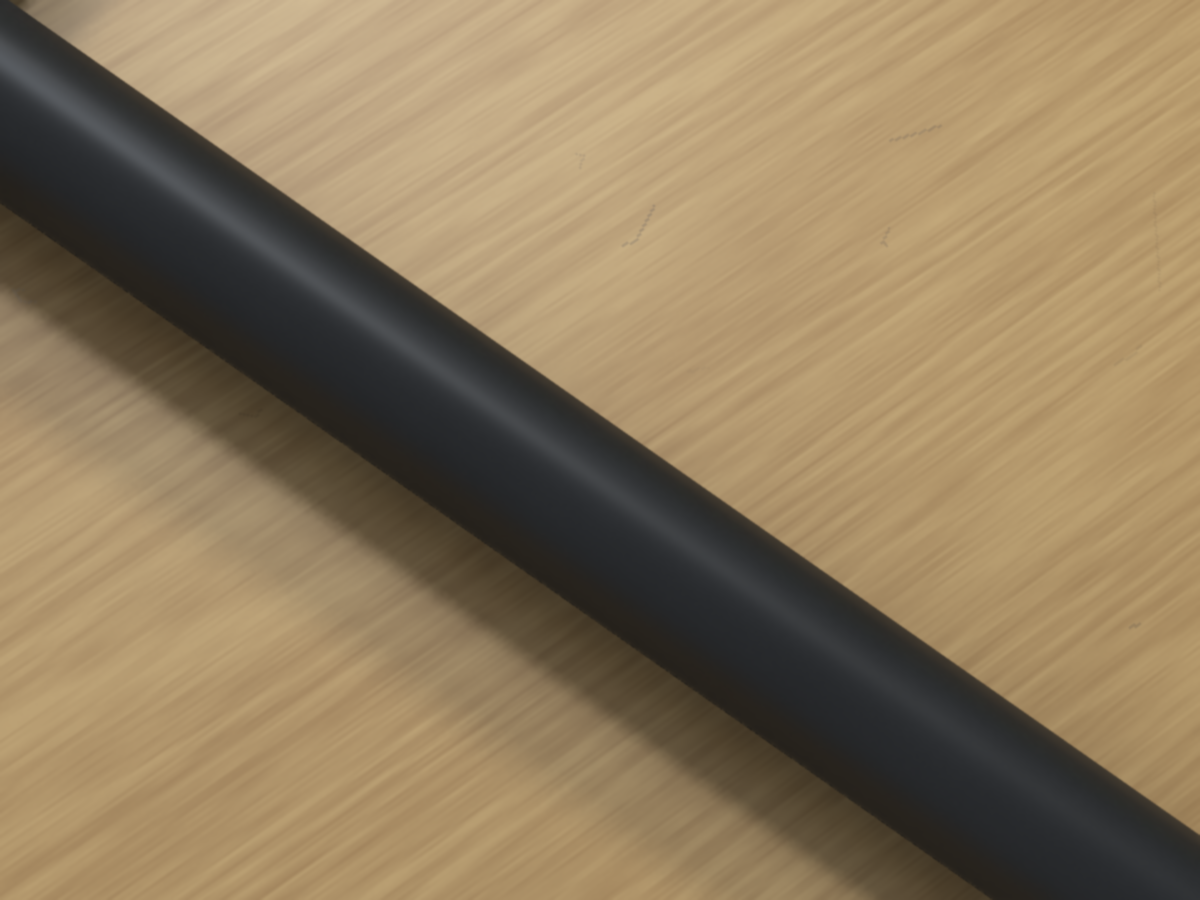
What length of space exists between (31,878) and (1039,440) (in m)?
0.165

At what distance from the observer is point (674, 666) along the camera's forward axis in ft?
1.713

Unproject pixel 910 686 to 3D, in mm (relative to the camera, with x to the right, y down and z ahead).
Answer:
(44, 33, 516)

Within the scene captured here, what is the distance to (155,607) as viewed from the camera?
20.73 inches

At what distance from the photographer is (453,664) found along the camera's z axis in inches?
20.94

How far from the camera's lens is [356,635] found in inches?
20.89

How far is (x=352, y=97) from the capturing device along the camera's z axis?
0.553m

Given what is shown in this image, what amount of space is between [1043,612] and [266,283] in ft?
0.420

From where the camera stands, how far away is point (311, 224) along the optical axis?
0.523 m

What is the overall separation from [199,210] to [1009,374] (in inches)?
5.06

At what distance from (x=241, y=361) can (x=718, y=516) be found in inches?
2.82

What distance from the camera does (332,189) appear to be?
21.61 inches

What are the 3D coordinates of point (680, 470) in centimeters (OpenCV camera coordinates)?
(1.2, 0.3, 54.6)

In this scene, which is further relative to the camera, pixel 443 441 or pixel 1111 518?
pixel 1111 518

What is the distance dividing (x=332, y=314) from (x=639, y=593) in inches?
2.31

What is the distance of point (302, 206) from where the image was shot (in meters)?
0.527

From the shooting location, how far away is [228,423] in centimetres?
53.6

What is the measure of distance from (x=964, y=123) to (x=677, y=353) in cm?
6.1

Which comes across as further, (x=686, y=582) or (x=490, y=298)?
(x=490, y=298)

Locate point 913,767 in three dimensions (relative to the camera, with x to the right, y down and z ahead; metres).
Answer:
(0.044, 0.045, 0.515)
